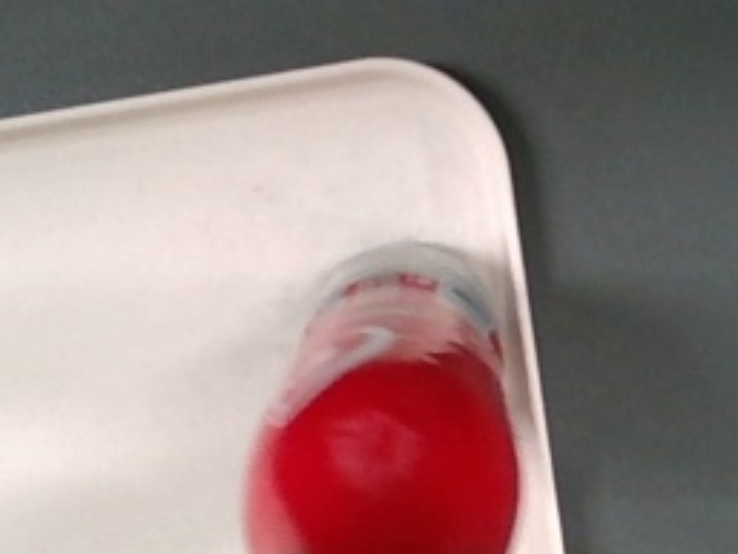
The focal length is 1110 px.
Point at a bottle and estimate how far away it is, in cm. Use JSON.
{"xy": [389, 440], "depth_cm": 16.8}
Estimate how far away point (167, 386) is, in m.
0.324
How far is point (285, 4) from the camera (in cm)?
30.8
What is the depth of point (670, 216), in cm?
30.6
